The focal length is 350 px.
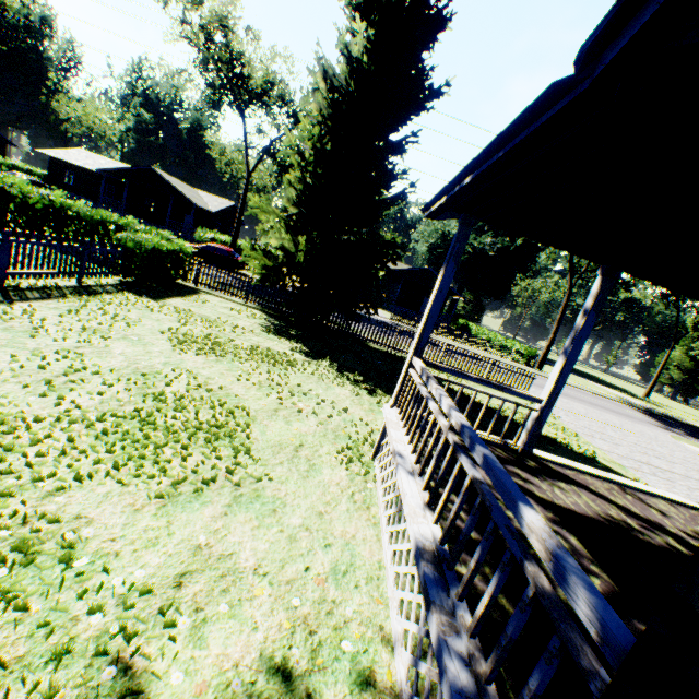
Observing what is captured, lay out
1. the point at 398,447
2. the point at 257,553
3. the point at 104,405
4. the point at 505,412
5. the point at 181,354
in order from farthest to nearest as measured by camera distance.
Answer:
the point at 505,412 → the point at 181,354 → the point at 104,405 → the point at 398,447 → the point at 257,553

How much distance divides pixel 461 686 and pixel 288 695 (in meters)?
1.40

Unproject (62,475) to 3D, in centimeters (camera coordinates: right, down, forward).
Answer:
(-303, 133, 370)

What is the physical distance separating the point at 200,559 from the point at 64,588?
1.03 metres

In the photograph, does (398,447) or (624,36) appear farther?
(398,447)

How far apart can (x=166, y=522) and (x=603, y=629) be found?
3.77 meters

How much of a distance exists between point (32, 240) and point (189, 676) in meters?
10.7

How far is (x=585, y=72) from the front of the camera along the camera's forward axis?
1.87 metres

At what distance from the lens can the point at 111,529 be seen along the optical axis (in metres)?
3.39

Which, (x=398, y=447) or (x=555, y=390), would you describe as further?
(x=555, y=390)

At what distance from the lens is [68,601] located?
2.70 meters

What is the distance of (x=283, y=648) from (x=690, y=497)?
45.0 ft

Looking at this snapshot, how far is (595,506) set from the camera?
523 centimetres

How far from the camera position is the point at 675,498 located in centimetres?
658

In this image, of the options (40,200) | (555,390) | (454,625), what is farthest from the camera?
(40,200)

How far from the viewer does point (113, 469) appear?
4.13 m

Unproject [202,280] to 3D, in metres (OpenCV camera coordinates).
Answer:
(-7.11, -3.36, 16.92)

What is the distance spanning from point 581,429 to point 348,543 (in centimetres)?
1458

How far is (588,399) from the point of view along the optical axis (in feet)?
84.3

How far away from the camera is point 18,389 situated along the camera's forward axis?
16.3 ft

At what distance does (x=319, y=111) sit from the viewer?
43.7 ft

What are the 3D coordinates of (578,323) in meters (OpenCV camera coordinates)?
(3.87, -0.43, 5.91)

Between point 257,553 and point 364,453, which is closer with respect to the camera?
point 257,553
